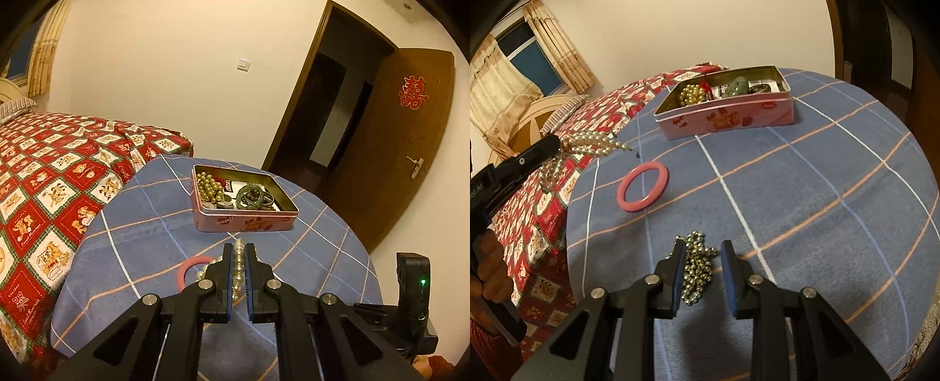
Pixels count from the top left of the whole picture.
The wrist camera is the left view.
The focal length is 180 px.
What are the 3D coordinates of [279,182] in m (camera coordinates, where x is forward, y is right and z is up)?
(0.535, 0.130, 0.060)

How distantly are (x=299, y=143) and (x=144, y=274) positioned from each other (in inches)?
129.42

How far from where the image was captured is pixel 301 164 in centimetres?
323.2

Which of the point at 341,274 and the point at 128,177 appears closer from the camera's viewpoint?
the point at 341,274

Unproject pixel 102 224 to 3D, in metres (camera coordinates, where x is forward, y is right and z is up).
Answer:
(0.214, -0.200, -0.034)

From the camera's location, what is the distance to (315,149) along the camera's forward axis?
10.037 feet

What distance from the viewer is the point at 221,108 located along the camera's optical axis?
52.83 inches

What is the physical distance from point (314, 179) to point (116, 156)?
3.090 m

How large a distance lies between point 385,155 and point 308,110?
206.1 cm

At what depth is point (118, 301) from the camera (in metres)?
0.146

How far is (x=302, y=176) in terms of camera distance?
2.786 metres

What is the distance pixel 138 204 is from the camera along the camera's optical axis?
0.921 feet

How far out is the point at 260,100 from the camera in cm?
128.7

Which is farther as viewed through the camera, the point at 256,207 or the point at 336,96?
the point at 336,96

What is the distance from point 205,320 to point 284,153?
3.322 meters

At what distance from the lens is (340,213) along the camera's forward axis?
4.899ft

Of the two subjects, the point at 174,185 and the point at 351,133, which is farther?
the point at 351,133
